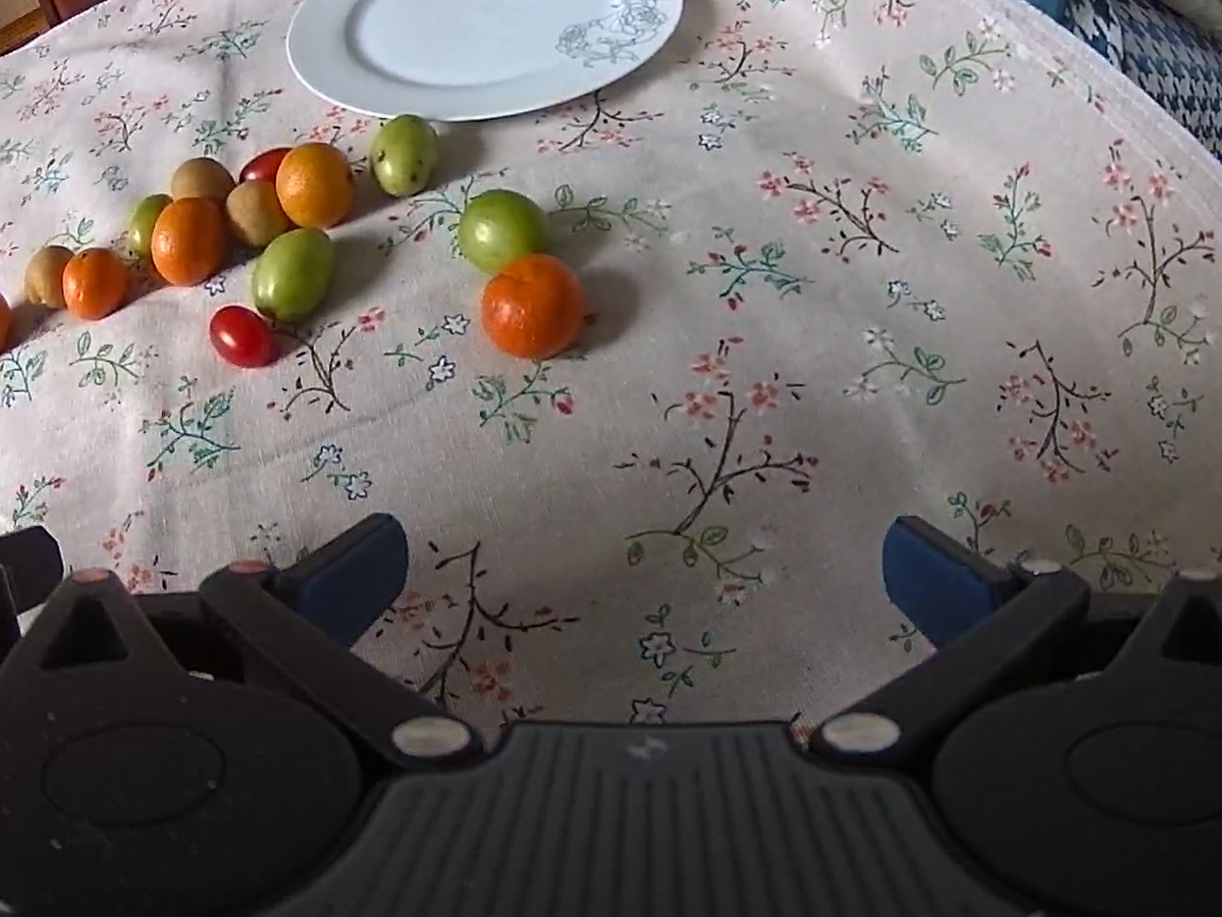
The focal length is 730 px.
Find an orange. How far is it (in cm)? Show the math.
Position in the image: (533, 304)
Edges: (495, 347), (572, 271)
Span in pixels = √((572 - 495)² + (347 - 271)²) = 108 px
True span ≈ 3.3 cm
Depth = focal length · true span / span in pixels = 730 · 3.3 / 108 = 22.3 cm
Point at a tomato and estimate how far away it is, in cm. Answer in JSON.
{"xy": [243, 336], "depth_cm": 21.8}
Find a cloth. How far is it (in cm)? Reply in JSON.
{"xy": [852, 329], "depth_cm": 24.2}
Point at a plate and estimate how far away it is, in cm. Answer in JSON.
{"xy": [486, 20], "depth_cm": 34.3}
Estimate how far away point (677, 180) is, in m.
0.281
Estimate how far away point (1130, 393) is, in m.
0.229
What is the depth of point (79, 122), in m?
0.304
